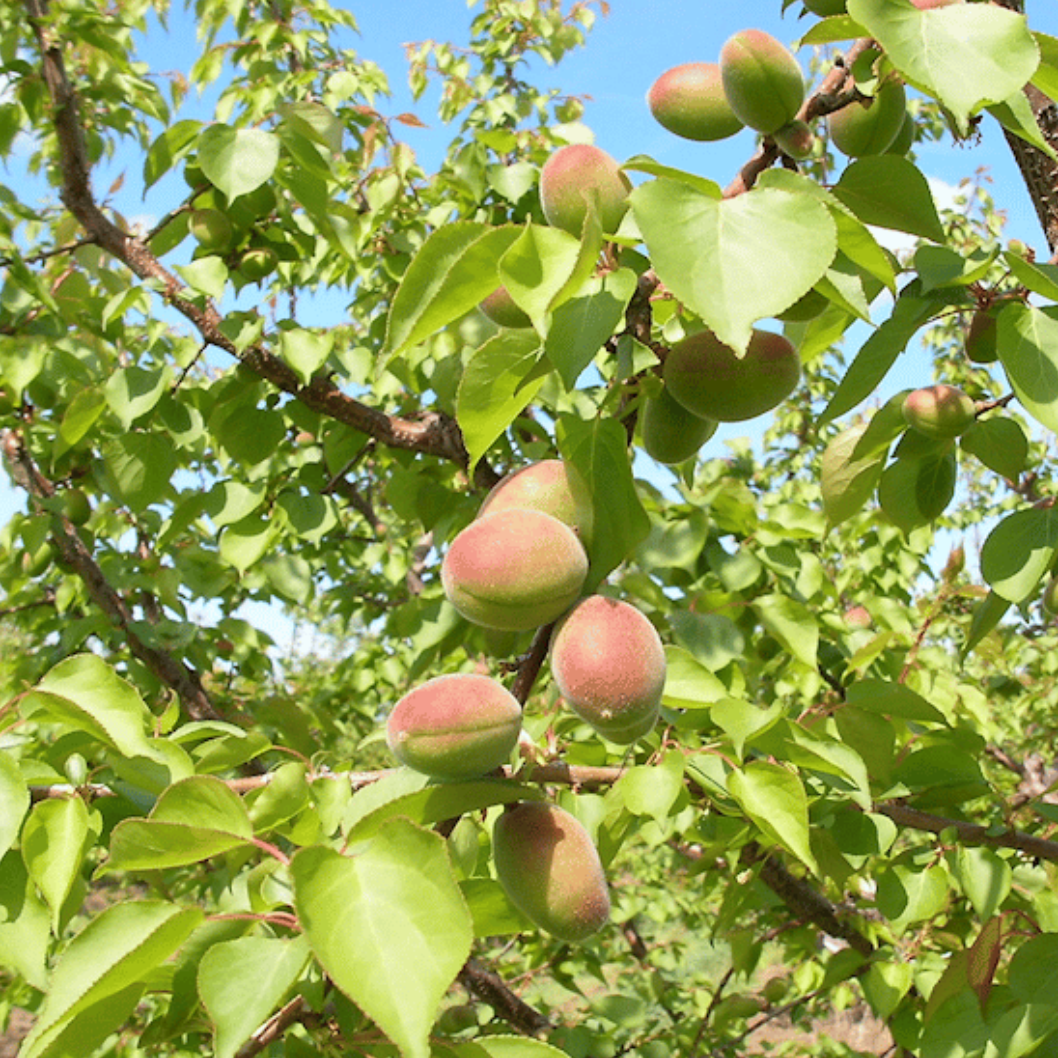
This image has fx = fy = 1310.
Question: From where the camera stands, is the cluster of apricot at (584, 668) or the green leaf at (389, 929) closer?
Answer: the green leaf

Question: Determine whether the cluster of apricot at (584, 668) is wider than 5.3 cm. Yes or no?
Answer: yes

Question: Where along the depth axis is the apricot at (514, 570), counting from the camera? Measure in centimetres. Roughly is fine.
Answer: about 38 cm

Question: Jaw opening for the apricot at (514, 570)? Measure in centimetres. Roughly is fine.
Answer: about 4 cm

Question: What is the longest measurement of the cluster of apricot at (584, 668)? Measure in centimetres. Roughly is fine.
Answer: about 13 cm

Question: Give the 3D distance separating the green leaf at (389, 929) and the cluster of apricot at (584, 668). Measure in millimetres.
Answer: about 109 mm

